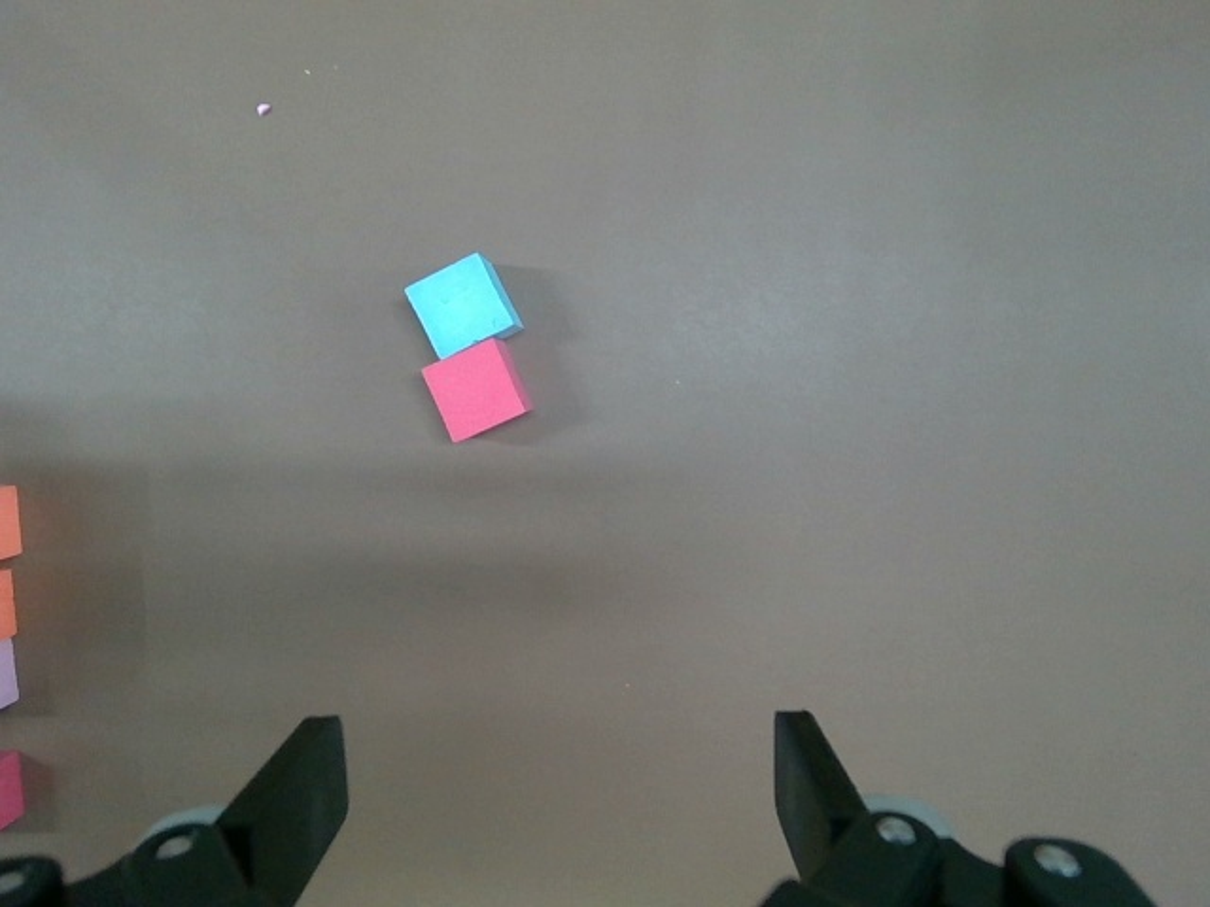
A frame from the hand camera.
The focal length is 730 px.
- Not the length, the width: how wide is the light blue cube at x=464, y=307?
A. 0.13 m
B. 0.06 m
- B
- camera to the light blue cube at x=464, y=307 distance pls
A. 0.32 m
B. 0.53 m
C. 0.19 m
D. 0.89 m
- B
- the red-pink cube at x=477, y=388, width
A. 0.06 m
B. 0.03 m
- A
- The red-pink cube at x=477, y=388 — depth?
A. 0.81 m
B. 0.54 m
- B
